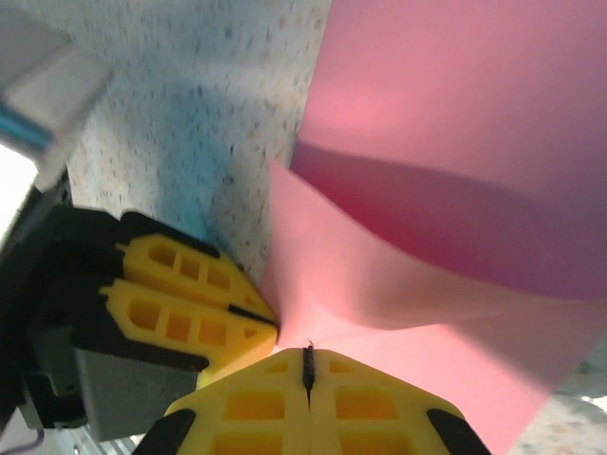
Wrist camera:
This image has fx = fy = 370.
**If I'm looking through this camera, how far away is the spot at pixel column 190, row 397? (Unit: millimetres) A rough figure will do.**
67 mm.

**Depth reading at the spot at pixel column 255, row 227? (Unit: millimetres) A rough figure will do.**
146 mm.

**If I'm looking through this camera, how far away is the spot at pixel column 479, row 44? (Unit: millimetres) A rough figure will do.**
86 mm.

